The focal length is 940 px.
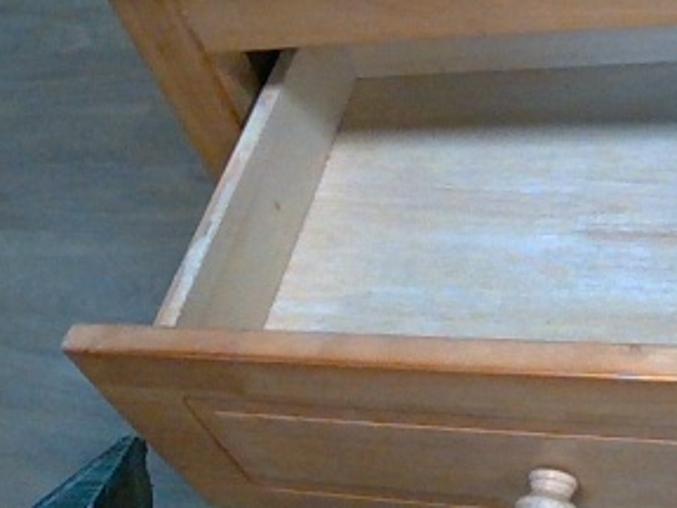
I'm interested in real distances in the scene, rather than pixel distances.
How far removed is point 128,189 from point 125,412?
71.9 cm

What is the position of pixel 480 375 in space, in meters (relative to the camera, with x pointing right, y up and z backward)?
(0.047, -0.039, -0.302)

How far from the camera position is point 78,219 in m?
1.087

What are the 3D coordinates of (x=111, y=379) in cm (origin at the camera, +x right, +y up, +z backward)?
(-8.8, -5.0, -38.1)

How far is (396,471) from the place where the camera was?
1.241 ft

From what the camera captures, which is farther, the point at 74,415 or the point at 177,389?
the point at 74,415

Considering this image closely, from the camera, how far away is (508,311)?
1.446 feet

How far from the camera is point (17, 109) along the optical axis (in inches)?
50.00

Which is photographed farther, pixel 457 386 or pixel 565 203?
pixel 565 203

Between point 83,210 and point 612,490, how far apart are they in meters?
0.859

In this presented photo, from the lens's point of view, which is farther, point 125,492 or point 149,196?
point 149,196

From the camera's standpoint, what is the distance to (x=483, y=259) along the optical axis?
0.465 metres

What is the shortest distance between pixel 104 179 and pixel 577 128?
0.736 meters

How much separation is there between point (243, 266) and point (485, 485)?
0.169 meters

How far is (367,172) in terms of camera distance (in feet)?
1.742

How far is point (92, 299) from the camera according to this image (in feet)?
3.277

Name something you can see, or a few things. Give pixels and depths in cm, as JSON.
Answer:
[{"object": "drawer", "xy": [393, 438], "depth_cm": 35.4}]

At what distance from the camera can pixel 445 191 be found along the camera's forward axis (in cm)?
50.2
